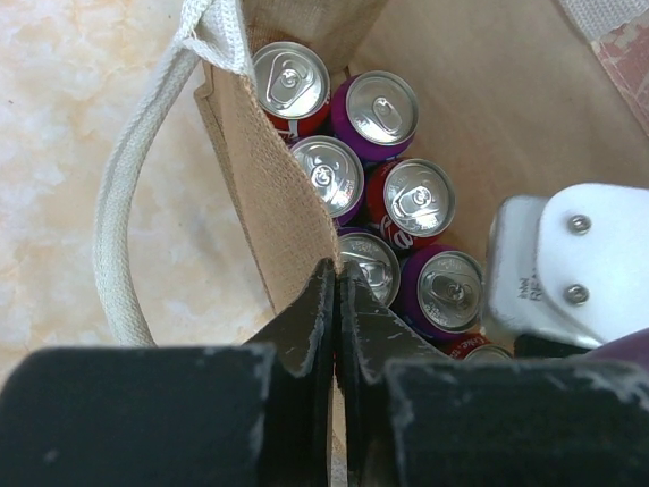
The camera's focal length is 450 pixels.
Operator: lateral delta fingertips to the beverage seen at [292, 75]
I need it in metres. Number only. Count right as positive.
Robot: -0.032
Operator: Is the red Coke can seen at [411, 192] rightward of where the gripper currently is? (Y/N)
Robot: Y
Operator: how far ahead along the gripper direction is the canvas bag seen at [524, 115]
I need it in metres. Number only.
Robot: 0.121
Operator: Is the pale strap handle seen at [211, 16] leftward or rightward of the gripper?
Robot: left
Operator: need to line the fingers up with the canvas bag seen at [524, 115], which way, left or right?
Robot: right
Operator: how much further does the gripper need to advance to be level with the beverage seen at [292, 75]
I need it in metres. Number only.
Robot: 0.170
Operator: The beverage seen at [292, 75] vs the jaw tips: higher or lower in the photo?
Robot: higher
